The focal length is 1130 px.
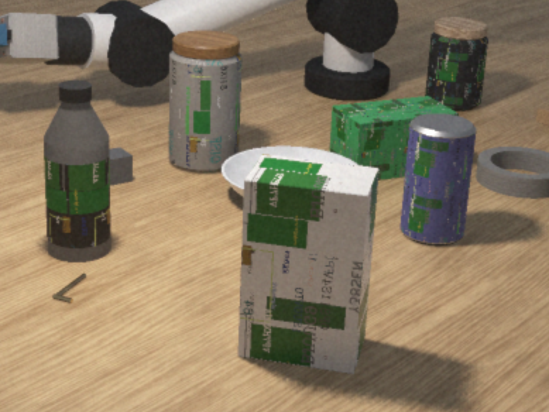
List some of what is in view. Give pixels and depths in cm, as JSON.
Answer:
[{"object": "box", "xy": [306, 261], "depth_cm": 88.3}]

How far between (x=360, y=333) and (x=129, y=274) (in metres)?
0.249

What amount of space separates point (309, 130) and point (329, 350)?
0.583 meters

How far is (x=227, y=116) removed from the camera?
1.278 meters

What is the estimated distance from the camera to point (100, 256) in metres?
1.085

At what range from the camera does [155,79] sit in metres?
1.472

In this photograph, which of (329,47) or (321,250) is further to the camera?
(329,47)

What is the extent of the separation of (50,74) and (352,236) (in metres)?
0.876

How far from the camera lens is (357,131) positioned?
126.9cm

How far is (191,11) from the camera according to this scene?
1.473 meters

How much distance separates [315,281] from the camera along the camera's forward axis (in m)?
0.888

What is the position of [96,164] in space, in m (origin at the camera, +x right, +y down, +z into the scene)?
(-0.164, -0.038, 1.046)

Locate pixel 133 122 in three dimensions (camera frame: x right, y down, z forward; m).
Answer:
(-0.181, -0.108, 1.451)

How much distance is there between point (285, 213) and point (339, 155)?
41.6 centimetres

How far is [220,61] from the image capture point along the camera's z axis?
4.100 feet

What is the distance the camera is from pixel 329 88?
1.568 m
